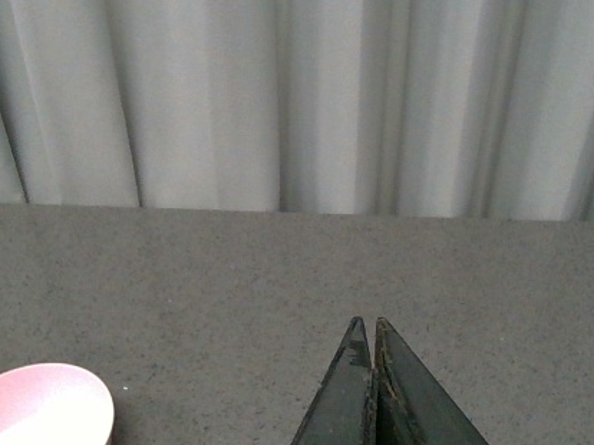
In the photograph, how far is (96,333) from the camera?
52.6 cm

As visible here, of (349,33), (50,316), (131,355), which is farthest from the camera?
(349,33)

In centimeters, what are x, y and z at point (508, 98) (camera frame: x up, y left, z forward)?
(14.5, -24.7, 65.6)

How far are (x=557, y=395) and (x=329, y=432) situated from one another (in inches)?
17.88

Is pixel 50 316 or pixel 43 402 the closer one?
pixel 43 402

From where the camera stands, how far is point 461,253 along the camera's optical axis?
628 mm

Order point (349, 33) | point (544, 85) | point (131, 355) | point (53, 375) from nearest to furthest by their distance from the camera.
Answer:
point (53, 375) < point (131, 355) < point (349, 33) < point (544, 85)

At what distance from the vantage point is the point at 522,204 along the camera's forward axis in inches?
28.04

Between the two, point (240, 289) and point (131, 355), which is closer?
point (131, 355)

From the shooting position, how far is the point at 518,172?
695 millimetres

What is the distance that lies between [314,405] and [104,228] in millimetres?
637

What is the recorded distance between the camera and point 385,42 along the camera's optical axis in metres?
0.61

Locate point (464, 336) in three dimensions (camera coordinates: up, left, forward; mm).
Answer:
(-103, -151, 518)

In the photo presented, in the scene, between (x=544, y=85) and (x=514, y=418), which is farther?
(x=544, y=85)

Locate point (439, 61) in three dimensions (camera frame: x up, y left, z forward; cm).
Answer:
(17.8, -15.7, 62.0)

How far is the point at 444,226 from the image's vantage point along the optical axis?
0.68 metres

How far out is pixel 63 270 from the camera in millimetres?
607

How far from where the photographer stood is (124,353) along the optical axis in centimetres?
50.5

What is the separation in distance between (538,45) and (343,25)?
0.720 ft

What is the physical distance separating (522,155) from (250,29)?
357 millimetres

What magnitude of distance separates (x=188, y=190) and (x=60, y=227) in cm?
15.4

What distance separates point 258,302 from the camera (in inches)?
22.04

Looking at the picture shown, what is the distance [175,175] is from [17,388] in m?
0.33
